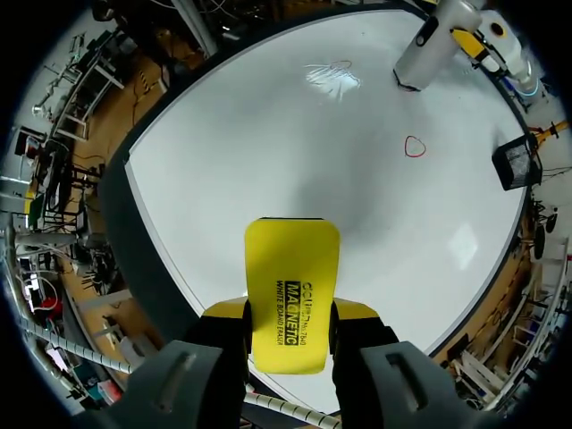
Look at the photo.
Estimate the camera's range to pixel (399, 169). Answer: roughly 20 cm
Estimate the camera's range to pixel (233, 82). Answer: roughly 22 cm
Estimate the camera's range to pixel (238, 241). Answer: roughly 21 cm
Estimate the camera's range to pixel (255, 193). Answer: roughly 21 cm
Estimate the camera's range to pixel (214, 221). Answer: roughly 21 cm
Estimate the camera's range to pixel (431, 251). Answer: roughly 19 cm
